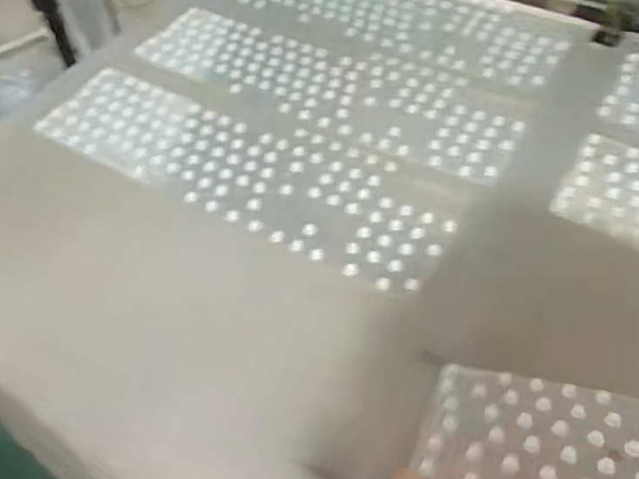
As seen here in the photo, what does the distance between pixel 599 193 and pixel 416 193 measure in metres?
0.146

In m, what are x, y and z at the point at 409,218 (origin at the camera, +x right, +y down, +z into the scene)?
(0.072, -0.017, 0.506)

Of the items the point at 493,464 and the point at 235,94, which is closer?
the point at 493,464

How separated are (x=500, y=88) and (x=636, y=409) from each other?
0.338 meters

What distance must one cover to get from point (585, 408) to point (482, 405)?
5.9 cm

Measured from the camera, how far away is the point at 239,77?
0.633m

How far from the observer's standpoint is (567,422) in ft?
1.192

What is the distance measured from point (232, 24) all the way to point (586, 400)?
529mm

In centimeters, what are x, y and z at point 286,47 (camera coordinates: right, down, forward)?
(-3.6, -20.4, 66.3)

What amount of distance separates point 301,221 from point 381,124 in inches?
5.43

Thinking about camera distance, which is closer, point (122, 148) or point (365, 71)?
point (122, 148)

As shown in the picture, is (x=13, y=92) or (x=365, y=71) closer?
(x=365, y=71)

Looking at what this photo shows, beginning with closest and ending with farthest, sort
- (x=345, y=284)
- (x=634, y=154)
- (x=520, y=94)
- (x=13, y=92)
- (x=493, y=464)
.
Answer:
1. (x=493, y=464)
2. (x=345, y=284)
3. (x=634, y=154)
4. (x=520, y=94)
5. (x=13, y=92)

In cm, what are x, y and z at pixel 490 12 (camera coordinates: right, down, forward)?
(18.5, -24.6, 68.4)

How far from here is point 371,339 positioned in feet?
1.430

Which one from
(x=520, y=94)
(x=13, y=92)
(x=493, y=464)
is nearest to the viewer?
(x=493, y=464)

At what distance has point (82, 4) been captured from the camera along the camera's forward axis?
1.563 meters

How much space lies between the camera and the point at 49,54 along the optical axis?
5.203 feet

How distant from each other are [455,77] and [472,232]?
20.3cm

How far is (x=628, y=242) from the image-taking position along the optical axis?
481 mm

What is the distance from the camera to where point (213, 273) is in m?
0.485

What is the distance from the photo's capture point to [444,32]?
26.46 inches

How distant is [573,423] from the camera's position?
0.362 m
